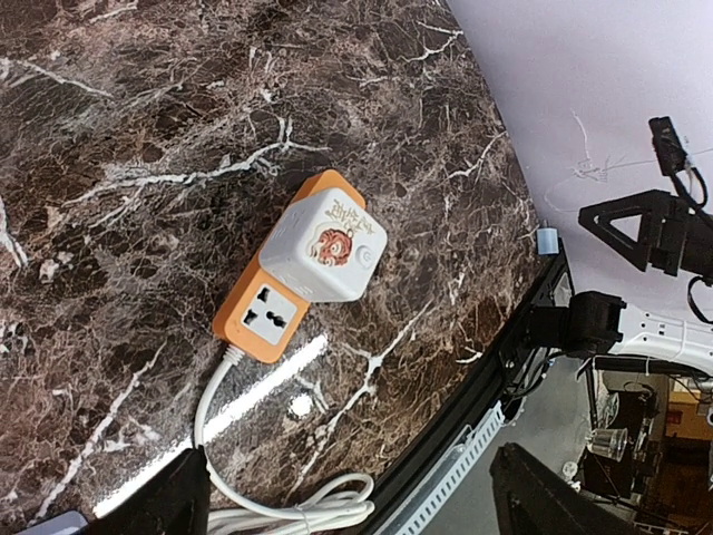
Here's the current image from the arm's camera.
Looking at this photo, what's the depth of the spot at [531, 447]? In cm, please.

About 56.4 centimetres from the camera.

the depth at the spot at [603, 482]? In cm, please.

Looks like 243.6 centimetres.

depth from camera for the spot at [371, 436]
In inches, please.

The spot at [371, 436] sits about 14.1 inches away.

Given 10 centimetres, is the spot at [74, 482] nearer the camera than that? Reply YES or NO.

NO

